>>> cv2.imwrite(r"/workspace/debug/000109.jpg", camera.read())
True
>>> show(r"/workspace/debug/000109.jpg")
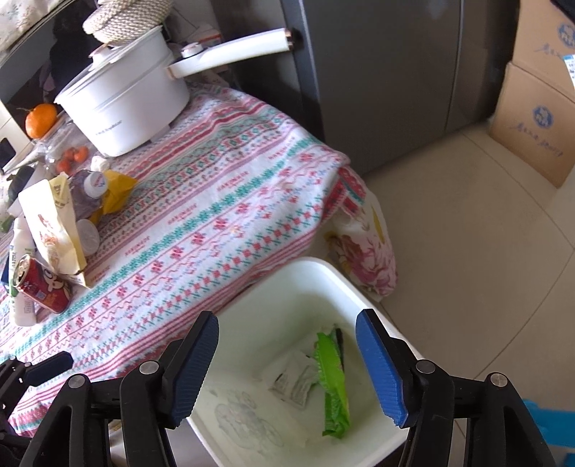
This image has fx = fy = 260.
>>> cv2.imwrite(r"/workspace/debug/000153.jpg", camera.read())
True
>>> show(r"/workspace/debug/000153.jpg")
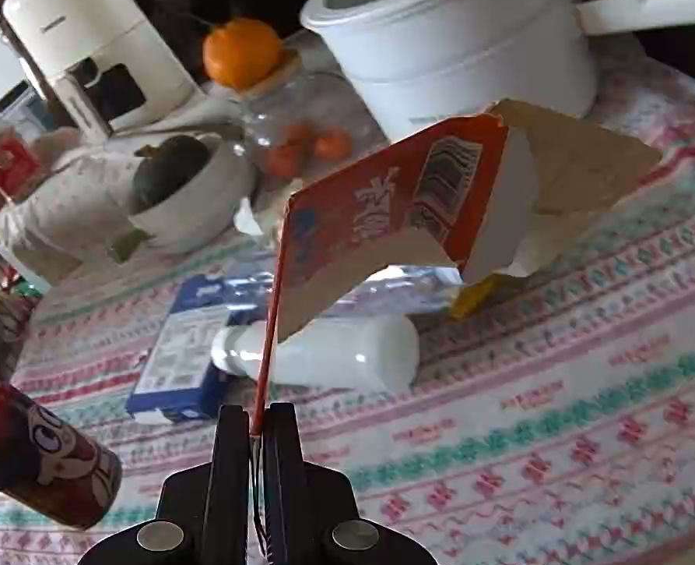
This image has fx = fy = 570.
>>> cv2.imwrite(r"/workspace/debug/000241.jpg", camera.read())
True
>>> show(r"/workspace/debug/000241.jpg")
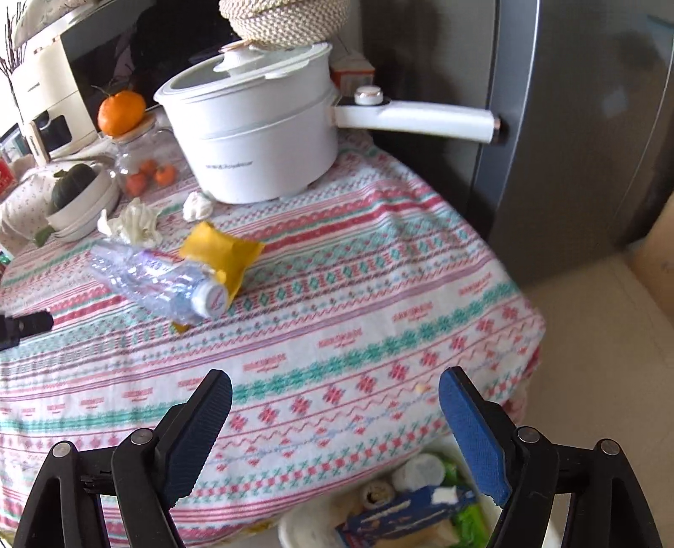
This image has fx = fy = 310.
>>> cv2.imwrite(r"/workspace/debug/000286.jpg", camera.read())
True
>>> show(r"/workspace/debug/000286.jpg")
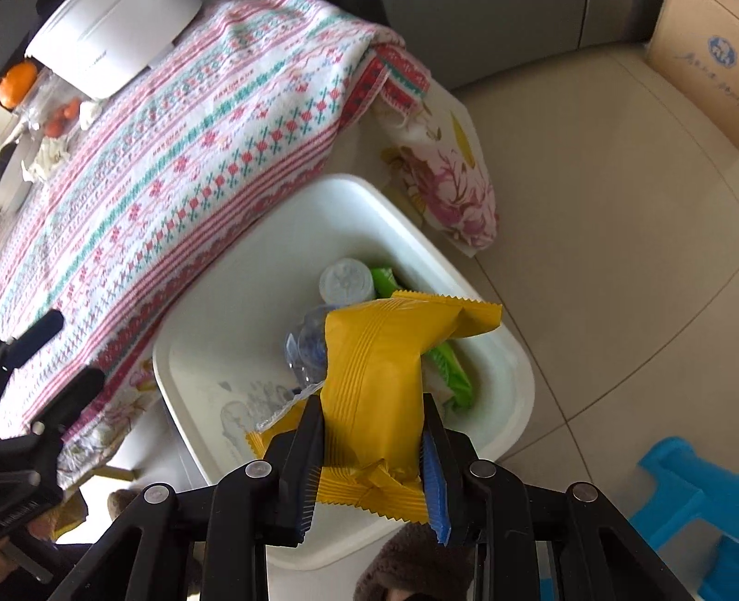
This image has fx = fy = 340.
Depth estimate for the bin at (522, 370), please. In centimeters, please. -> About 18.3 cm from the camera.
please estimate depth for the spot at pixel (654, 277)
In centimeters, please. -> 39.9 cm, roughly.
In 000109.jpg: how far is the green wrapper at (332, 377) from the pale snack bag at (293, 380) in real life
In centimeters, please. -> About 12.9 cm.
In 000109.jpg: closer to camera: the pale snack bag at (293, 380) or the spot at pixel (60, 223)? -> The spot at pixel (60, 223) is closer.
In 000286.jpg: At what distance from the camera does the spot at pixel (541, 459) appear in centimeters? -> The camera is 39.5 cm from the spot at pixel (541, 459).
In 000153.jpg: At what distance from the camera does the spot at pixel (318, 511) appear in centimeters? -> The depth is 7.5 cm.
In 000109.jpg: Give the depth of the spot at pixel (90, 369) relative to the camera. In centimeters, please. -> About 21.7 cm.
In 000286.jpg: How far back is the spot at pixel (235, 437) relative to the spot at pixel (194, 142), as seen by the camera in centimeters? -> The spot at pixel (235, 437) is farther by 4.9 cm.
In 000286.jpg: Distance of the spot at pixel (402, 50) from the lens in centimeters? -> 20.7 cm, roughly.
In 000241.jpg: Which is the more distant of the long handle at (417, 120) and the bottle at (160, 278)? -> The long handle, by depth.
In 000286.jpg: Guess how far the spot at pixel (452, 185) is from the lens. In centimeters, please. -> About 30.0 cm.
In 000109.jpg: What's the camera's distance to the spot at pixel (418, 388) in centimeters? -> 5.6 cm, roughly.
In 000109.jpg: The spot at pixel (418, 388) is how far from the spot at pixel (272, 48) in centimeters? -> Around 44.0 cm, point to point.
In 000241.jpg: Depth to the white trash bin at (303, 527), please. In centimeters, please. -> 24.9 cm from the camera.
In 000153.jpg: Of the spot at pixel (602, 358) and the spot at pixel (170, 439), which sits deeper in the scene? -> The spot at pixel (170, 439) is the more distant one.
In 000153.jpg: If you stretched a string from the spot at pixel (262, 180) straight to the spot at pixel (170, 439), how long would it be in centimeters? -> Around 34.4 cm.
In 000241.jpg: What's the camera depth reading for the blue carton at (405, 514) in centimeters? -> The blue carton at (405, 514) sits about 29.4 cm away.
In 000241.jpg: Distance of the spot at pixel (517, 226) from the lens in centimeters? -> Looks like 43.7 cm.
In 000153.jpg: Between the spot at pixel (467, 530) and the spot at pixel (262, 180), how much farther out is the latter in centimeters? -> By about 38.9 cm.
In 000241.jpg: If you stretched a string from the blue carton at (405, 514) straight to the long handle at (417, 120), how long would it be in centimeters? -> About 47.2 cm apart.
